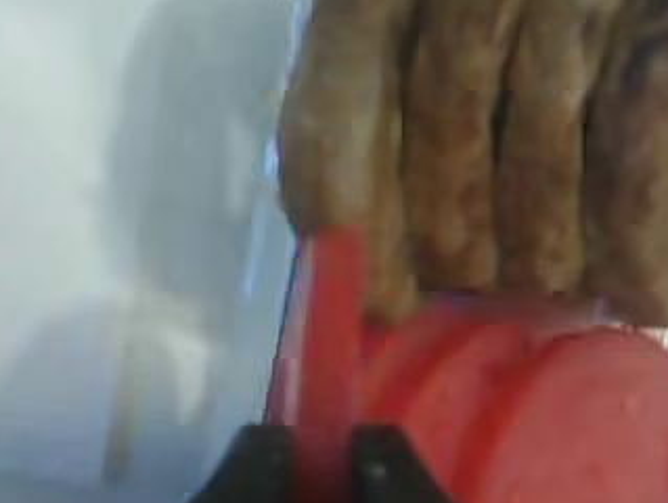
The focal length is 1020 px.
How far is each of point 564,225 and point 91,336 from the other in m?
0.11

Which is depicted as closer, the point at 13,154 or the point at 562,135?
the point at 562,135

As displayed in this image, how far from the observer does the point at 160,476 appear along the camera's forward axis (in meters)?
0.24

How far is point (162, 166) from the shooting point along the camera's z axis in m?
0.24

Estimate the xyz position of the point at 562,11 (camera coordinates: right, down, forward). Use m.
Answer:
(0.039, -0.041, 0.178)

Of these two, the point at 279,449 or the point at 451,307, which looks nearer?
the point at 279,449

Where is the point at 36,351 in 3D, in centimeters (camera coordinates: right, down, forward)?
(-6.9, 2.3, 23.7)

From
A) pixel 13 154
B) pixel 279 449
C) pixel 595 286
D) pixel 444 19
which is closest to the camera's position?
pixel 279 449

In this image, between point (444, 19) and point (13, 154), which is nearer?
point (444, 19)

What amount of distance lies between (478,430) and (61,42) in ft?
0.41

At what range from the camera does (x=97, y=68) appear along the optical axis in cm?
23.5

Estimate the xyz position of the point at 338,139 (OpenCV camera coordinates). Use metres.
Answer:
(0.001, -0.017, 0.160)

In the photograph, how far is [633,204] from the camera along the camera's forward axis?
0.624ft

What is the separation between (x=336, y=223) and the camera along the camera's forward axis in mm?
165

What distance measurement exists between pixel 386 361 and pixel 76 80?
0.10m

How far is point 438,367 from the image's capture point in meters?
0.21

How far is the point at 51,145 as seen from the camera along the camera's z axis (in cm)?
23.4

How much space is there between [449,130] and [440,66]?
0.037ft

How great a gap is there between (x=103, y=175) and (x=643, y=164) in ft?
0.39

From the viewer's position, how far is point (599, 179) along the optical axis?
0.19 metres

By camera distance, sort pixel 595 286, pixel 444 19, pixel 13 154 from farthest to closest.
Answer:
pixel 13 154, pixel 595 286, pixel 444 19

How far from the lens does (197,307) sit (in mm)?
244

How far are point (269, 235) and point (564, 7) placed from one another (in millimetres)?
95
